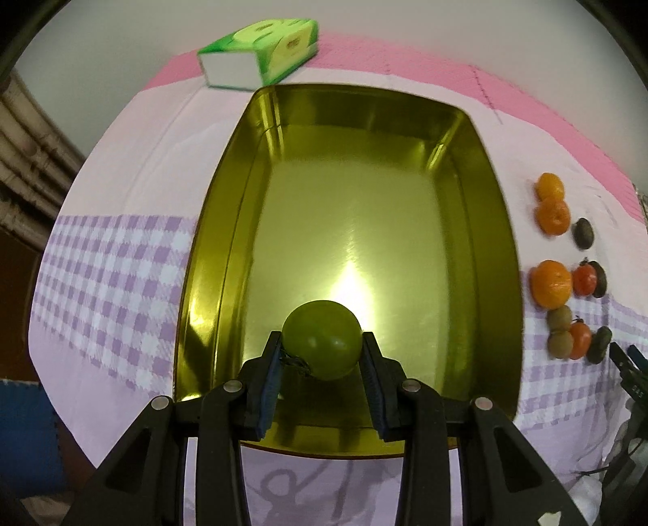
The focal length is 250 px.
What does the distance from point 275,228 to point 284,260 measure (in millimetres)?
24

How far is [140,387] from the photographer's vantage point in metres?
0.132

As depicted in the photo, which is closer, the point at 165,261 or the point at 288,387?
the point at 288,387

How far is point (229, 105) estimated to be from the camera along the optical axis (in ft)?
0.698

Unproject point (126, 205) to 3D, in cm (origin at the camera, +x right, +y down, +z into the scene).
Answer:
(-18.6, -6.6, 17.6)

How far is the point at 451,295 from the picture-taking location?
15.3cm

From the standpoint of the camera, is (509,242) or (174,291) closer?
(509,242)

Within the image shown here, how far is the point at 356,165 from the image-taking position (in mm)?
181

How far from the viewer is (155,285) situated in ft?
0.503

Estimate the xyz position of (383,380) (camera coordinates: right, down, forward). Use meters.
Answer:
(0.022, 0.037, 0.081)

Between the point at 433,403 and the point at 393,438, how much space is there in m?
0.017

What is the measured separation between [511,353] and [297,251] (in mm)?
145

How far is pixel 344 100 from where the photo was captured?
0.538 ft

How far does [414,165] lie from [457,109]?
0.065 meters

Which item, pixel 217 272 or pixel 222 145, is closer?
pixel 217 272

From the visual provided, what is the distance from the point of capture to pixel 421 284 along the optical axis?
0.155 m

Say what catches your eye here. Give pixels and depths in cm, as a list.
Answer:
- shiny gold tin (498, 226): 12.7 cm

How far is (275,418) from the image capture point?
13.0 centimetres
